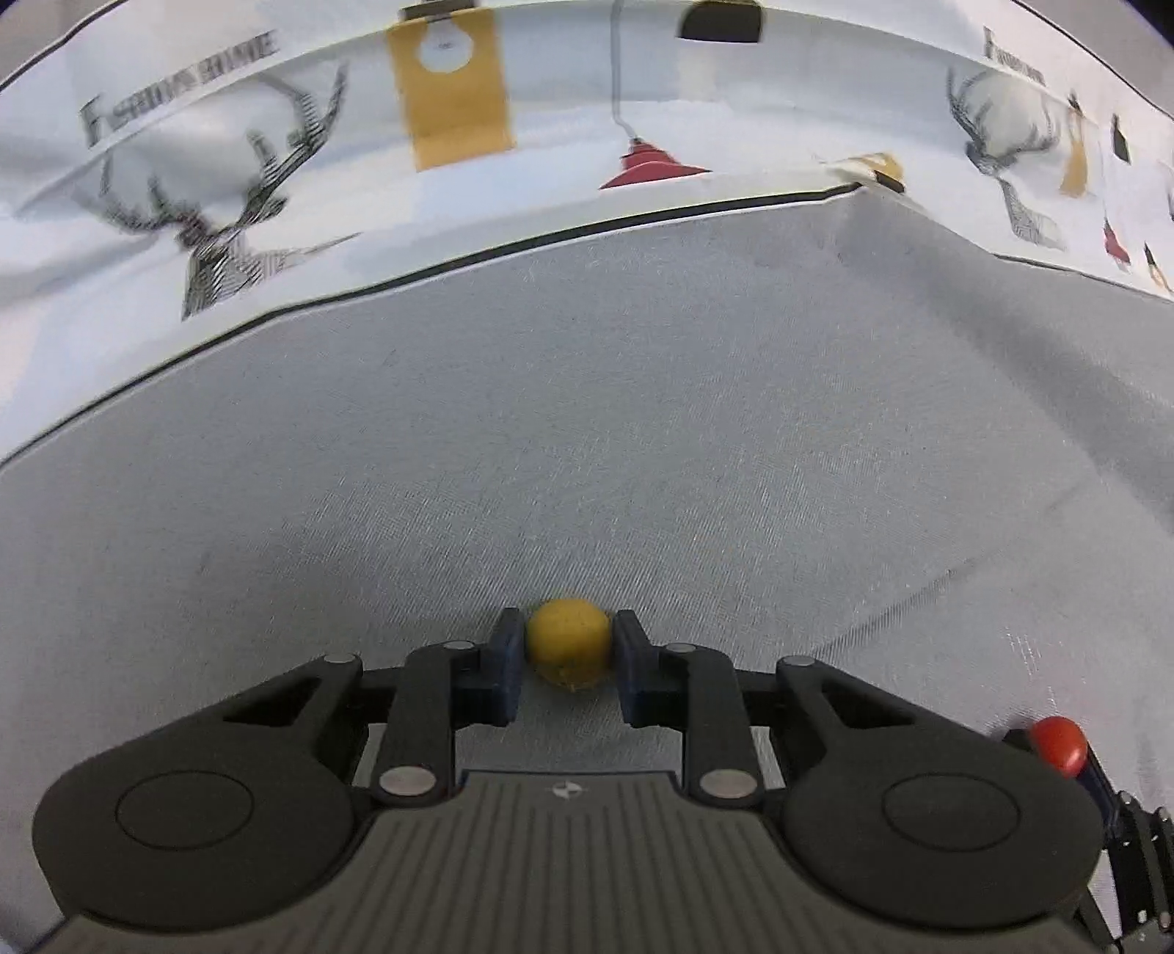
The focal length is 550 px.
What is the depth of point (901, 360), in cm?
21.9
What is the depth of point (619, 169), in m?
0.267
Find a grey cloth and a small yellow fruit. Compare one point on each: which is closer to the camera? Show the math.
Grey cloth: at (588, 456), depth ≈ 19.3 cm
Small yellow fruit: at (569, 641), depth ≈ 13.7 cm
Comparison: 13.7 < 19.3
Answer: small yellow fruit
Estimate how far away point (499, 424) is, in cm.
19.8
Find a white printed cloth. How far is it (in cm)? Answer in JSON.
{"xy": [514, 184], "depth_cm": 26.1}
